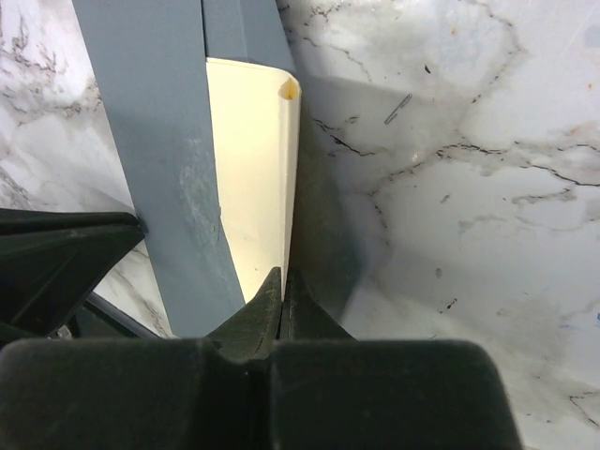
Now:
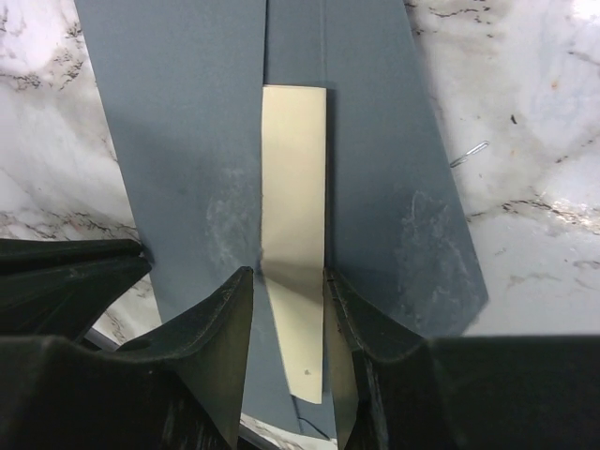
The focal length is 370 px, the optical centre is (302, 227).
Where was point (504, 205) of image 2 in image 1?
[438, 152]
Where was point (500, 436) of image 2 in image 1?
on the gripper
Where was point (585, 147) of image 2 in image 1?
[493, 84]
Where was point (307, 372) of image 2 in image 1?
hidden
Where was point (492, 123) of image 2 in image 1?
[411, 76]
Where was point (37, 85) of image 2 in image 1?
[78, 111]
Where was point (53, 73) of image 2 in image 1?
[88, 99]
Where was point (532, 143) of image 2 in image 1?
[447, 89]
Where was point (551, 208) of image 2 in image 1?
[479, 148]
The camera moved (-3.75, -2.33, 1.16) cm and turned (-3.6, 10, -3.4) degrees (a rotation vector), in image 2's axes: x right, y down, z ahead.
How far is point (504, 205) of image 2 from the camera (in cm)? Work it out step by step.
Match in image 1: (438, 152)
Lens distortion: small
With the camera's turn undone = (438, 152) rotated by (3.6, -10, 3.4) degrees = (374, 138)
Parallax in x = 374 − 504 = -130 px
Pixels from centre = 374 − 302 = 72 px
Depth = (focal length × move right − pixels from centre × move ahead) ÷ parallax = (370 × (-3.75) − 72 × 1.16) ÷ (-130) = (-1387.5 − 83.52) ÷ (-130) = -1471.02 ÷ (-130) = 11.3 cm
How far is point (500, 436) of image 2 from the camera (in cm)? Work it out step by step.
Match in image 1: it moves with the camera, so can't triangulate
Depth by eye ≈ 2.9 cm
